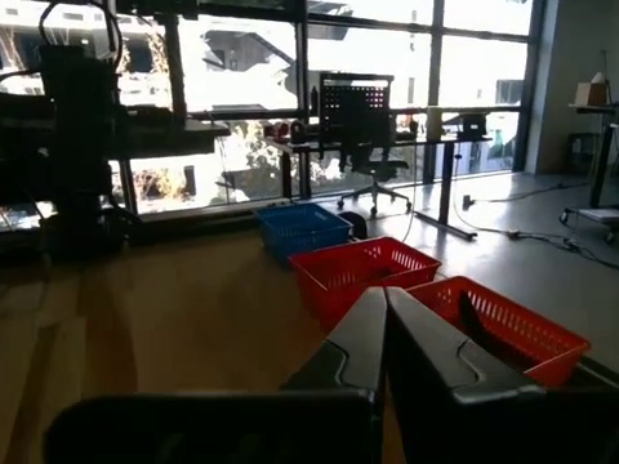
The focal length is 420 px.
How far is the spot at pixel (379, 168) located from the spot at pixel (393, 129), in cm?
I get 98.4 centimetres.
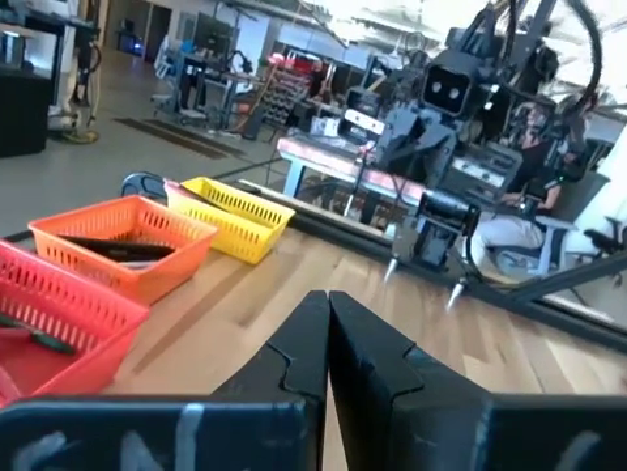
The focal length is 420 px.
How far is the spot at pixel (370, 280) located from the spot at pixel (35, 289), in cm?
I get 42.9 centimetres.
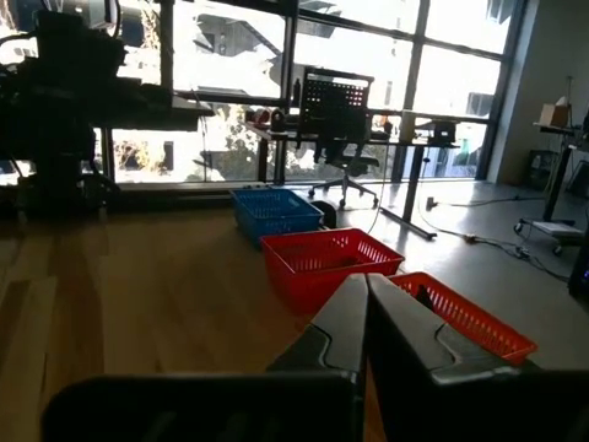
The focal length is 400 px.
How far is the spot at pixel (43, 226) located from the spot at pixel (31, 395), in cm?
I get 36.0 centimetres.
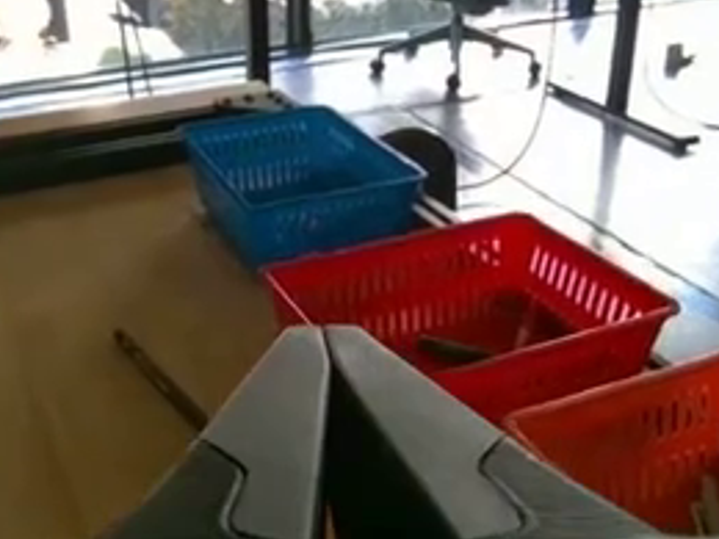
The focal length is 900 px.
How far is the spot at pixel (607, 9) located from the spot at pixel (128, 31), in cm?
I get 199.3 centimetres.
